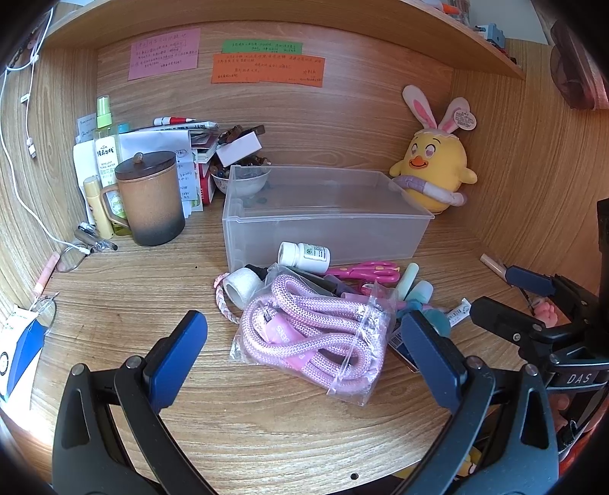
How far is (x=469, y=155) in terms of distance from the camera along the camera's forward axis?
39.3cm

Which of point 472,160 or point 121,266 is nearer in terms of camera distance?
point 121,266

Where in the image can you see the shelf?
(266, 15)

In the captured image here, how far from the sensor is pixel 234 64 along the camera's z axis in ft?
1.04

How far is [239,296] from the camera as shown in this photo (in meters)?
0.20

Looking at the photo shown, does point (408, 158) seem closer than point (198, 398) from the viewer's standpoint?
No

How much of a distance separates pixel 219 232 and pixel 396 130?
0.43m

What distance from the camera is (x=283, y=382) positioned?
0.548ft

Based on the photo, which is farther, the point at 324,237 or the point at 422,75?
the point at 422,75

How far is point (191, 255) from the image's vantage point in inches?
10.97

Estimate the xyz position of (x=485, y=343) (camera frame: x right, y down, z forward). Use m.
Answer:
(0.215, 0.115, 0.198)

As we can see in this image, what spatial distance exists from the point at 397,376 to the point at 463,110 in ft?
1.69

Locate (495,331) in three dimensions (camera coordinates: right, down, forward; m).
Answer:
(0.112, 0.050, 0.098)

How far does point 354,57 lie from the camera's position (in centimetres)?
34.3

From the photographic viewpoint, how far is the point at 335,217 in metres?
0.24

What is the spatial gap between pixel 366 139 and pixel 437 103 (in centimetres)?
21.7

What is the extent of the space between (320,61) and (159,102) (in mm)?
317

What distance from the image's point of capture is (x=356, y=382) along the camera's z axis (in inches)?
5.62
